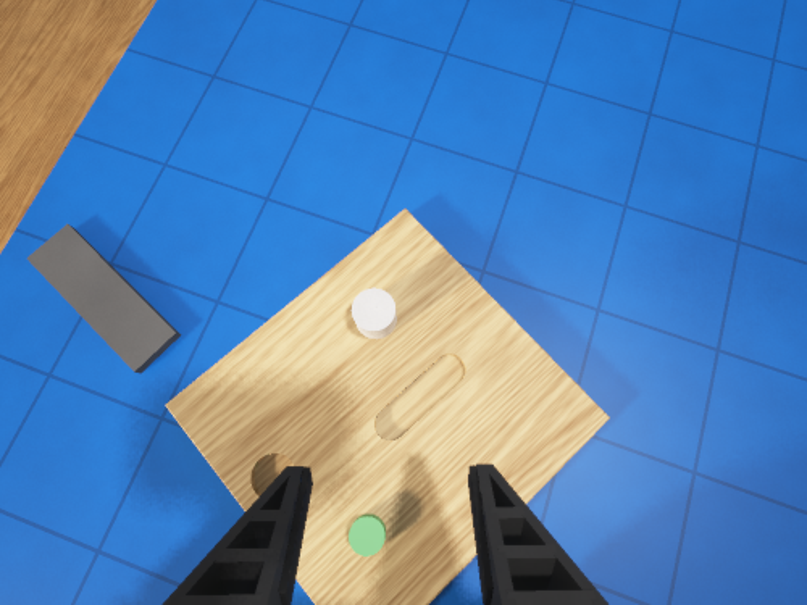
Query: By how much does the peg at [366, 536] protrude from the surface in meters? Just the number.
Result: 0.007
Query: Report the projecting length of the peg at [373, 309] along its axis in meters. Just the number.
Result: 0.016
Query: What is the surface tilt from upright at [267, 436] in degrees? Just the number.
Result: 90
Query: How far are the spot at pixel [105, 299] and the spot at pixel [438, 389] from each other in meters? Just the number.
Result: 0.139
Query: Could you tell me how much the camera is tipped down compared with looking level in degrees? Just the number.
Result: 75
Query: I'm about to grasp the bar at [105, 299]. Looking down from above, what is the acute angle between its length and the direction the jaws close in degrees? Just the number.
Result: 43
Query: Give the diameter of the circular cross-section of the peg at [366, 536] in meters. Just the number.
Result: 0.012
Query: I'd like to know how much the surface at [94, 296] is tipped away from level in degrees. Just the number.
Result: 0
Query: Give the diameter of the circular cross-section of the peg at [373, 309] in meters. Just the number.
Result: 0.016
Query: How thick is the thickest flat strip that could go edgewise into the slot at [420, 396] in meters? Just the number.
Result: 0.012
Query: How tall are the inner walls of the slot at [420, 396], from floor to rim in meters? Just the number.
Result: 0.004
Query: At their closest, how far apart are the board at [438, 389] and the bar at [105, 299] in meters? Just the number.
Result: 0.020
